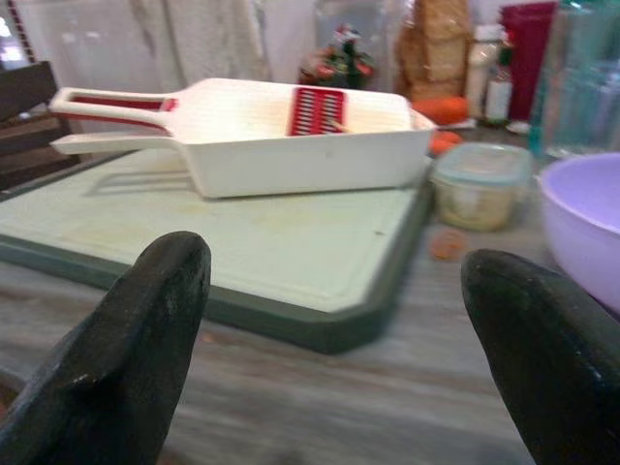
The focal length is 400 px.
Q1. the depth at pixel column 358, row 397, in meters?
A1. roughly 0.175 m

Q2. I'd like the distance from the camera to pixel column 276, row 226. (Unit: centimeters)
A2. roughly 28.7 cm

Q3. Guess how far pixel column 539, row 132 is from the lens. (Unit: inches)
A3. roughly 15.7 in

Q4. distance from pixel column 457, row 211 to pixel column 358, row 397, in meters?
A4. roughly 0.176 m

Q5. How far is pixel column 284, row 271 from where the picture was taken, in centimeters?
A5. roughly 23.1 cm

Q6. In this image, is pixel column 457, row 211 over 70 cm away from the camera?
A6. no

